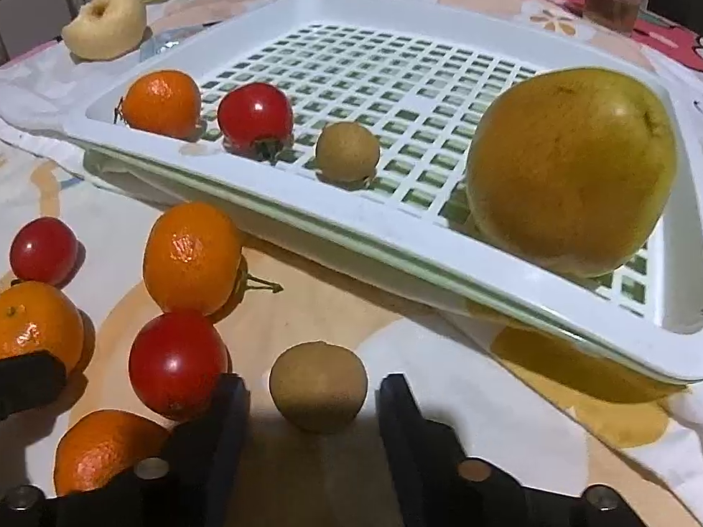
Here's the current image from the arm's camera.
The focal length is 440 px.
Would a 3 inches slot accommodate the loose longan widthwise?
Yes
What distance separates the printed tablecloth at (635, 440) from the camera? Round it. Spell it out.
Four inches
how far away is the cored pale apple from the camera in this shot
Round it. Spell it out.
Thirteen inches
